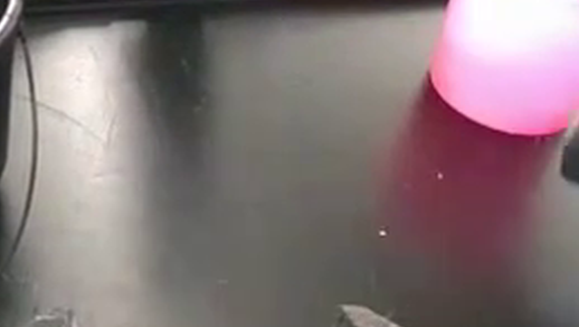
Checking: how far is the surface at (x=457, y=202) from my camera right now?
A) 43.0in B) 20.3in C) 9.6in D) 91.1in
B
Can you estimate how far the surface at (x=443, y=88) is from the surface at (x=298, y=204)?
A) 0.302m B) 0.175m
B
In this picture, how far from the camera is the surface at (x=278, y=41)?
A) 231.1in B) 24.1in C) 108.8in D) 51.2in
B
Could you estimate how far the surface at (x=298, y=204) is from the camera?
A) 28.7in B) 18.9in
B
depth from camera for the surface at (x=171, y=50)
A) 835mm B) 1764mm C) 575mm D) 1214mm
C
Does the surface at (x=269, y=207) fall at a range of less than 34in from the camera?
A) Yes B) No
A
